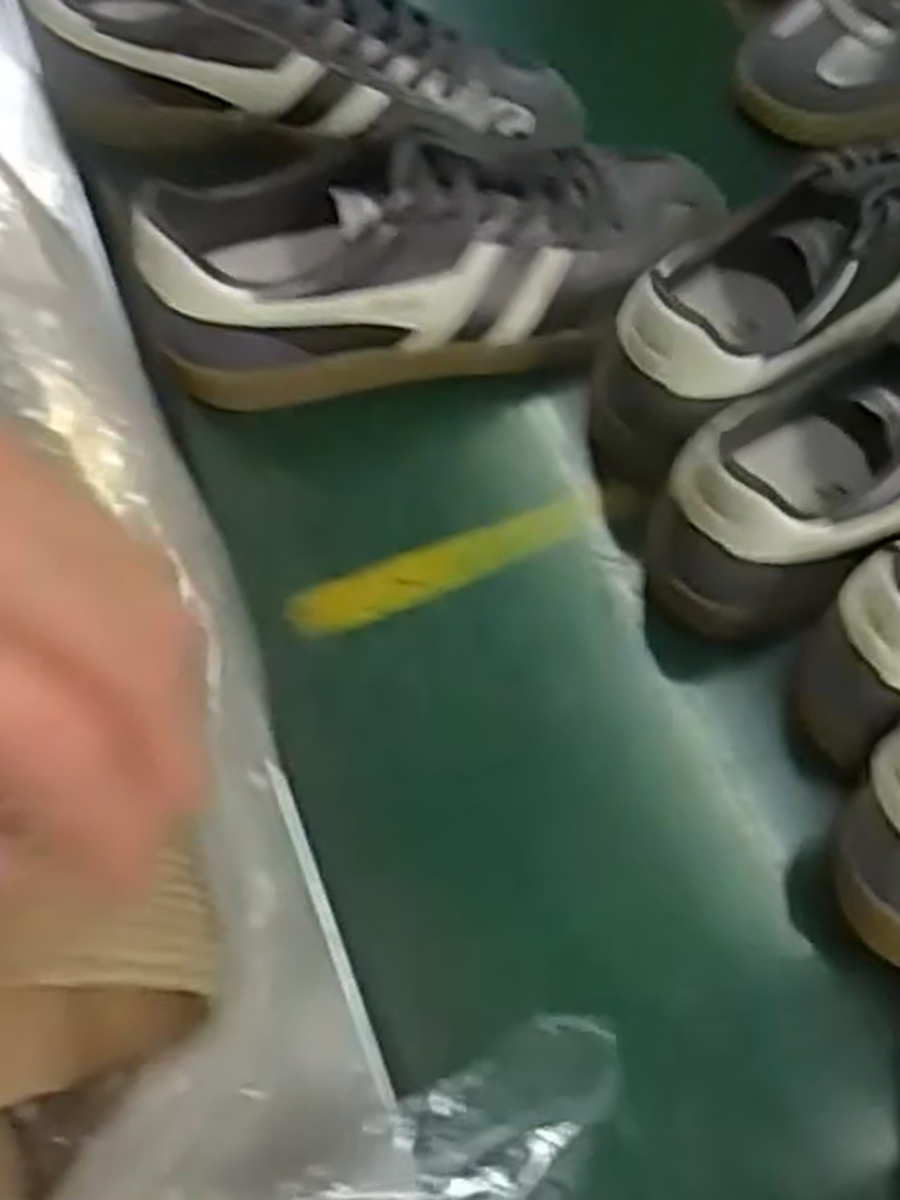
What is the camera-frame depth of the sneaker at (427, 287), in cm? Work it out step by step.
Edge pixels: (143, 303), (726, 212)
True span across the line of sight: about 26.0 cm
Span in pixels = sqrt((726 - 143)^2 + (303 - 212)^2) = 590 px
Focal length: about 1190 px
Depth = focal length * true span / span in pixels = 1190 * 26.0 / 590 = 52.4 cm
